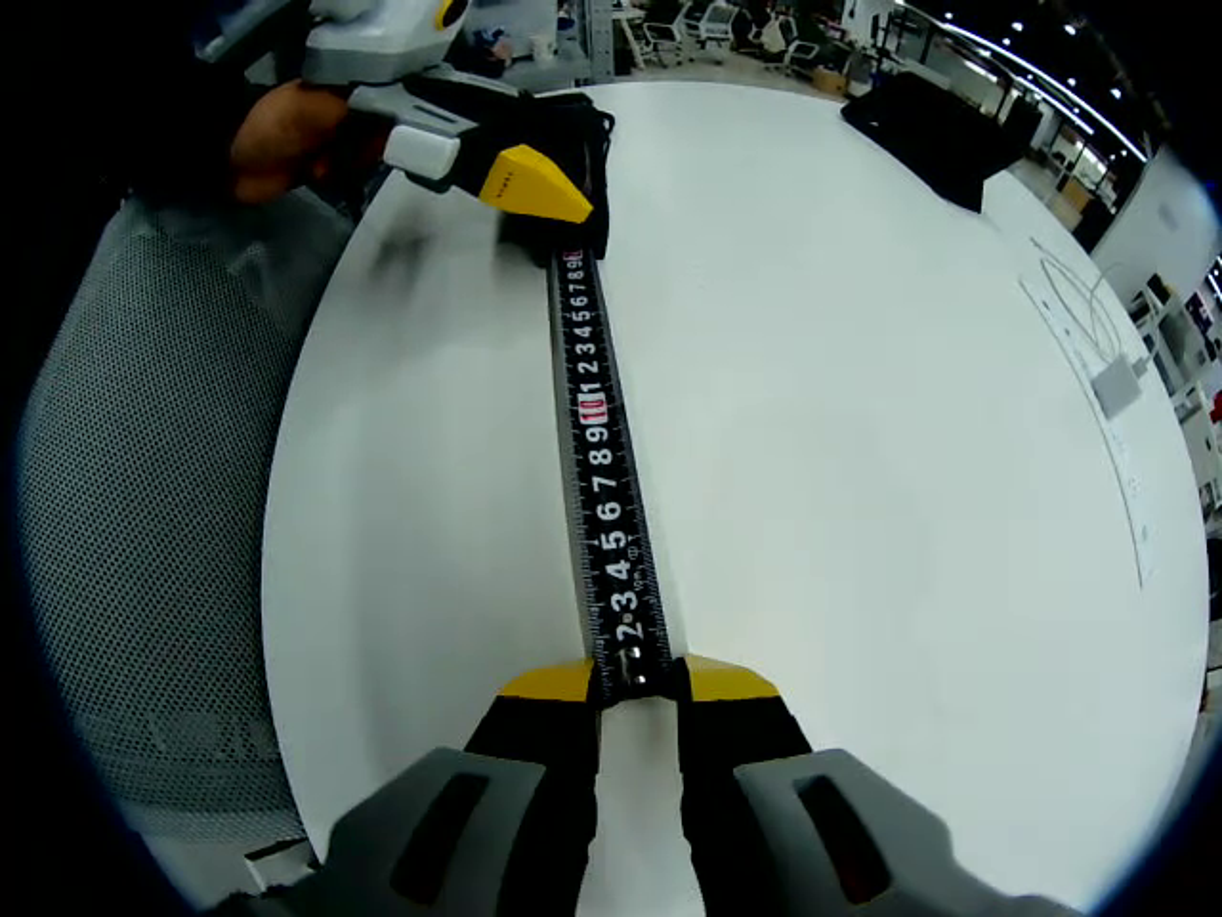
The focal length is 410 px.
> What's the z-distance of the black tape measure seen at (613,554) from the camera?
Roughly 0.13 metres.
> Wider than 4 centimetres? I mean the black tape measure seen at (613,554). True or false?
False.
